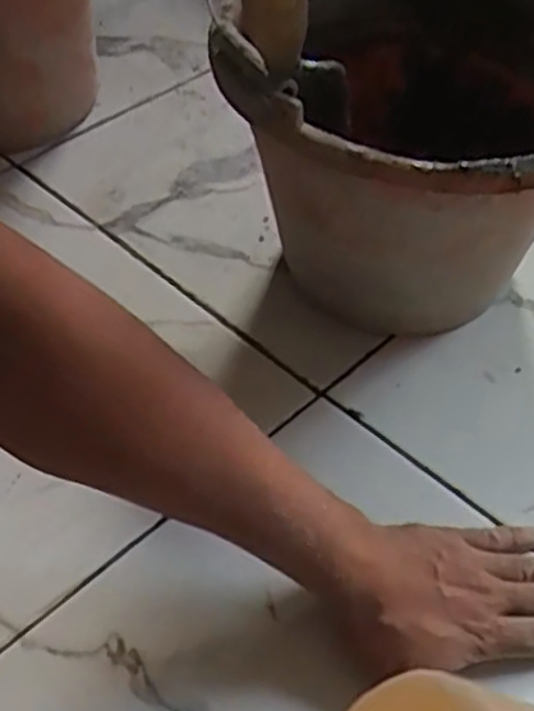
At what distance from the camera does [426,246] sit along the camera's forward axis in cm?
50.6

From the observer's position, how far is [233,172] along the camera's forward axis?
78.0 centimetres

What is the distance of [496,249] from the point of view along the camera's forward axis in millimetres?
510

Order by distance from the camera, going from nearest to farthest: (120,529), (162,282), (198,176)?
(120,529), (162,282), (198,176)

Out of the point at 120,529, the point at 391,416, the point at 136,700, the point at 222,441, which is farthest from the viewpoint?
the point at 391,416

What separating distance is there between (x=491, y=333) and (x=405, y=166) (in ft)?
0.697

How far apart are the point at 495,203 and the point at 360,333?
204 millimetres

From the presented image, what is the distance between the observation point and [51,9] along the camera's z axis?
2.373ft

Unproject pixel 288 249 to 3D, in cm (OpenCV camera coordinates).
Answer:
(1.7, -8.3, 62.0)

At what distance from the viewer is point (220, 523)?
1.290ft

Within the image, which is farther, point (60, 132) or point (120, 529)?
point (60, 132)

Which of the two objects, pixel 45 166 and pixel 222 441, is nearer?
pixel 222 441

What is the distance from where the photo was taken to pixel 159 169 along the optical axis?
80.5cm

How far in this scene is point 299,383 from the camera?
0.581 metres

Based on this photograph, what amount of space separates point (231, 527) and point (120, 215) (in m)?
0.430

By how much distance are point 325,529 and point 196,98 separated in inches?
24.19

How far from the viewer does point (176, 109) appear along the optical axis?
0.859 meters

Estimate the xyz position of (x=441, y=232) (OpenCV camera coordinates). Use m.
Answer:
(0.108, -0.076, 0.486)

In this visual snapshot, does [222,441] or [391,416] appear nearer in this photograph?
[222,441]

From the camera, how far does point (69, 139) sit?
2.652 feet

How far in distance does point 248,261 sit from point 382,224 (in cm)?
20.2

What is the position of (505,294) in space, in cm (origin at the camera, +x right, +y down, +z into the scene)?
(19.1, -4.9, 62.8)

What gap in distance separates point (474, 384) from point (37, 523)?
1.032 feet
